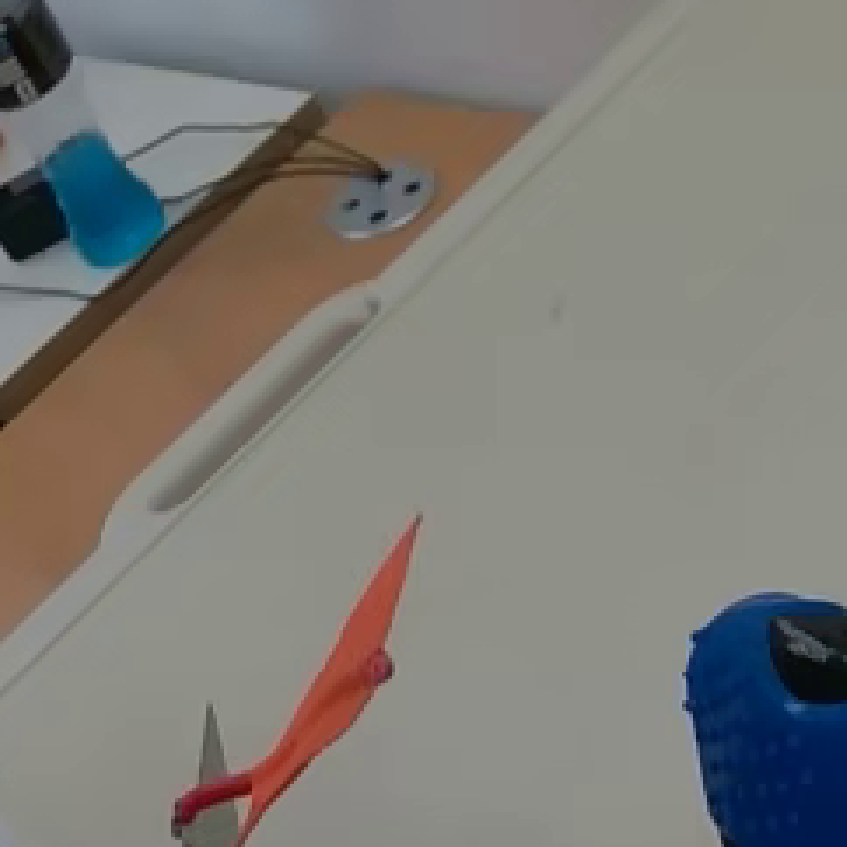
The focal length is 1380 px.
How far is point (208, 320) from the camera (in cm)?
89.2
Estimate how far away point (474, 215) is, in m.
0.46
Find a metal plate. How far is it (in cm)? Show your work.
Position in the image: (365, 211)
Endpoints: (331, 223), (434, 180)
Apparent size = sqrt((434 - 331)**2 + (223 - 180)**2) = 112 px
Real size ~ 7.2 cm
Depth = focal length * real size / apparent size = 1380 * 7.2 / 112 = 88.7 cm
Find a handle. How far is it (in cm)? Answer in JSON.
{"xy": [327, 334], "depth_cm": 47.3}
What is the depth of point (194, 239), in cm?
96.4
